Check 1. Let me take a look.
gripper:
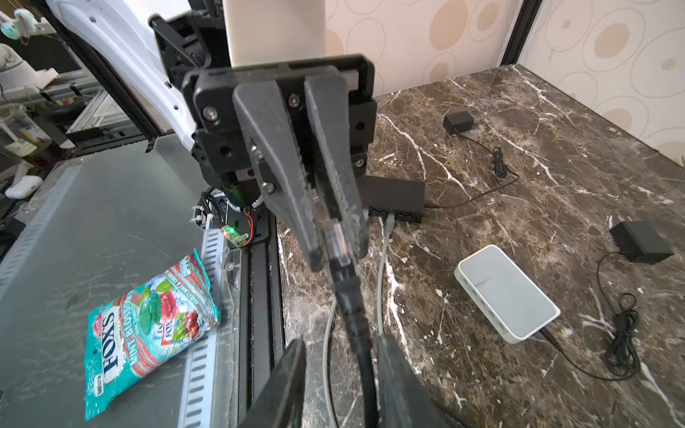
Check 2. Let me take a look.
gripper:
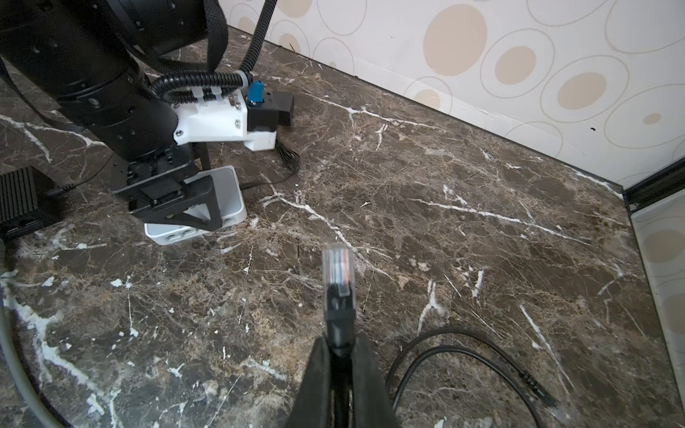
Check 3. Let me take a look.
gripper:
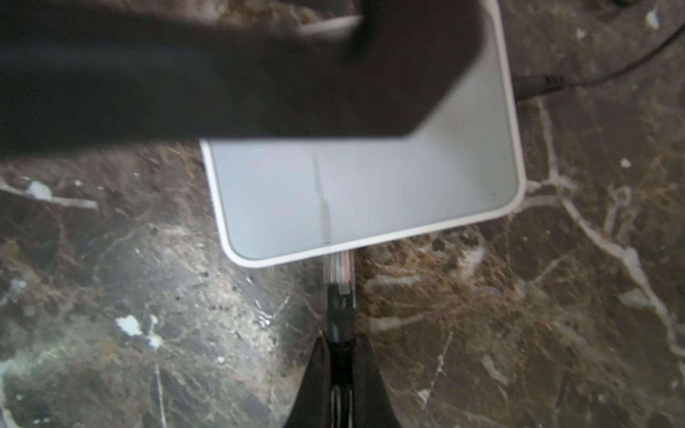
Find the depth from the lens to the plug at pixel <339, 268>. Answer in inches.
3.5

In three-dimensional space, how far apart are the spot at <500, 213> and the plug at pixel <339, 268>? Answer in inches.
2.3

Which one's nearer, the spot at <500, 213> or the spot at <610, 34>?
spot at <500, 213>

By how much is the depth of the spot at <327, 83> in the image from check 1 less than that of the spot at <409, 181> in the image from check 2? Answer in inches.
10.3

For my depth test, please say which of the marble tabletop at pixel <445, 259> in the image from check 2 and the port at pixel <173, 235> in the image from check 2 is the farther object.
marble tabletop

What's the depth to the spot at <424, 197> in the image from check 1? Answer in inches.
17.0

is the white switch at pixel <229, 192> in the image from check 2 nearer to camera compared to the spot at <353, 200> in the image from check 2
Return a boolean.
true

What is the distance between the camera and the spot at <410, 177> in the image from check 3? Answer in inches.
3.1

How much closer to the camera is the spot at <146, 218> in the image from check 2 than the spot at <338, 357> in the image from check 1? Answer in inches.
3.6

